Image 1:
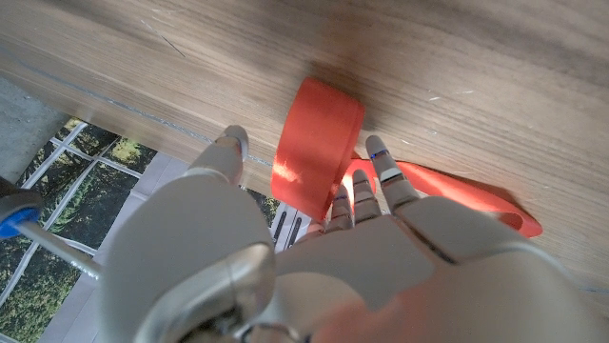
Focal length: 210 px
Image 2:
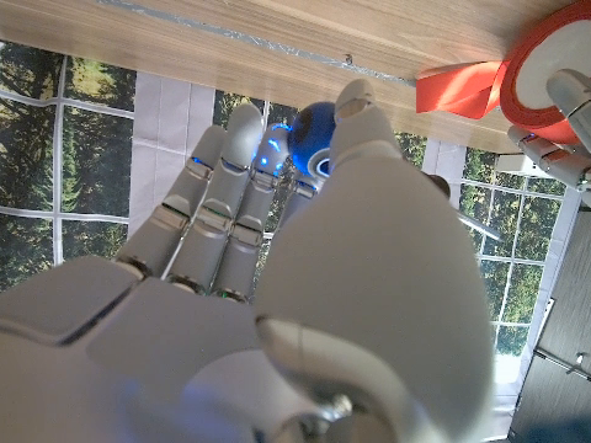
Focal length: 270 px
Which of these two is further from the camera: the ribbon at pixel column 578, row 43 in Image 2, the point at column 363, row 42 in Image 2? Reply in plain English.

Between the ribbon at pixel column 578, row 43 in Image 2 and the point at column 363, row 42 in Image 2, the greater distance from the camera belongs to the point at column 363, row 42 in Image 2.

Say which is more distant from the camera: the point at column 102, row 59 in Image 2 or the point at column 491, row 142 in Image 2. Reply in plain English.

Out of the point at column 102, row 59 in Image 2 and the point at column 491, row 142 in Image 2, the one further from the camera is the point at column 491, row 142 in Image 2.

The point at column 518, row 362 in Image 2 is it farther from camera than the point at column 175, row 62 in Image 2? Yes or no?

Yes.

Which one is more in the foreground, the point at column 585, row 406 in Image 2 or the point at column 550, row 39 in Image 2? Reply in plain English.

Of the point at column 585, row 406 in Image 2 and the point at column 550, row 39 in Image 2, nearest the camera position is the point at column 550, row 39 in Image 2.

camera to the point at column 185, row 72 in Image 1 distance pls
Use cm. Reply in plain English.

Measured from the camera, the point at column 185, row 72 in Image 1 is 22.0 cm away.

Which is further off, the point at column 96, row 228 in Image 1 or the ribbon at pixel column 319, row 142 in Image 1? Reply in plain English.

Of the point at column 96, row 228 in Image 1 and the ribbon at pixel column 319, row 142 in Image 1, the more remote from the camera is the point at column 96, row 228 in Image 1.

